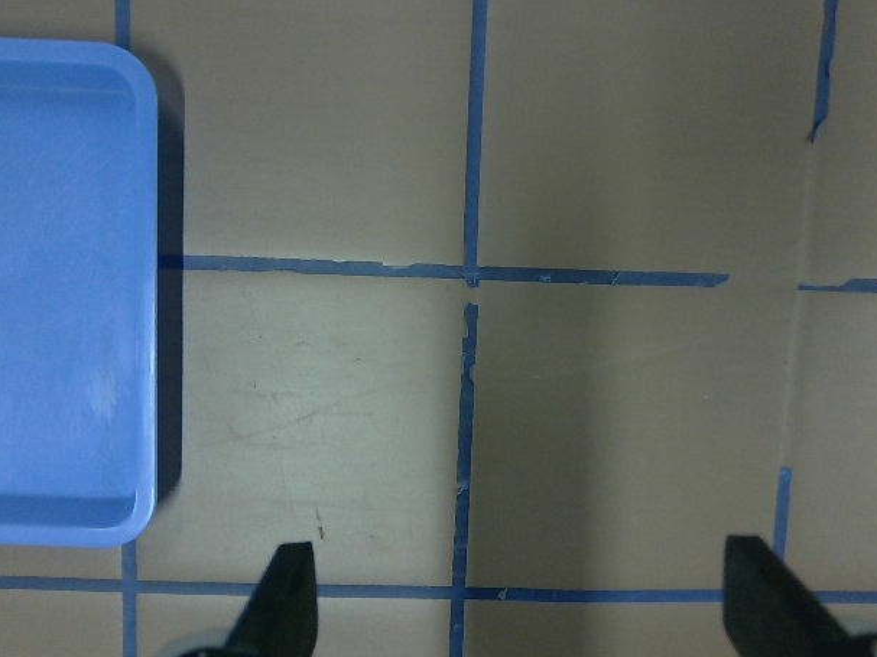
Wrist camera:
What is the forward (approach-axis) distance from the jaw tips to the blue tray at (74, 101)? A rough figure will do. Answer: It's 31 centimetres.
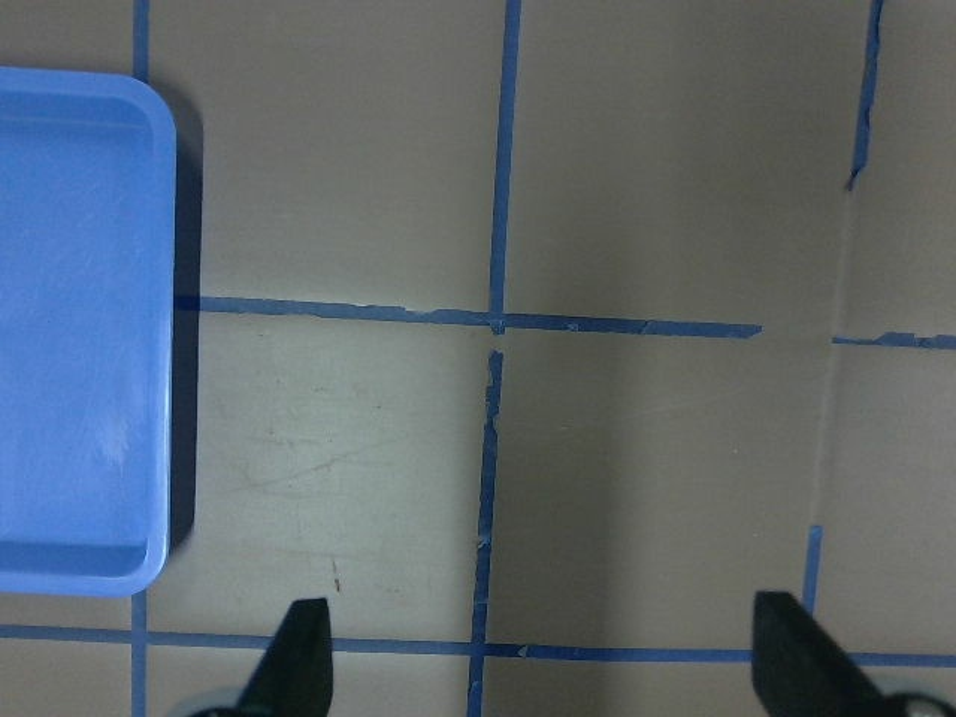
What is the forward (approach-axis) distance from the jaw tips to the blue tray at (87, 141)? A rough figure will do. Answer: It's 31 centimetres.
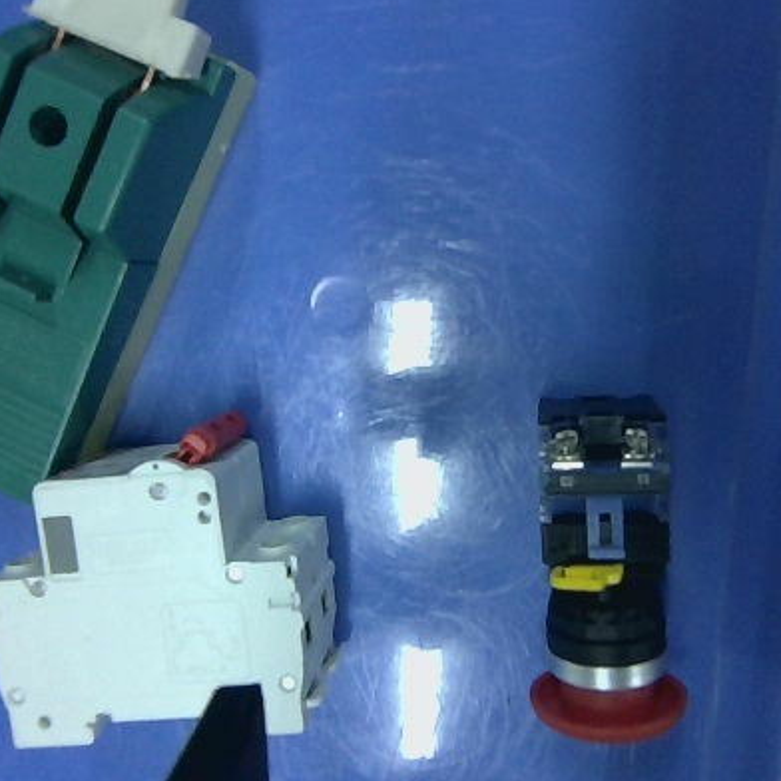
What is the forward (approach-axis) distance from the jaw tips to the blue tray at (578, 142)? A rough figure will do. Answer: It's 9 centimetres.
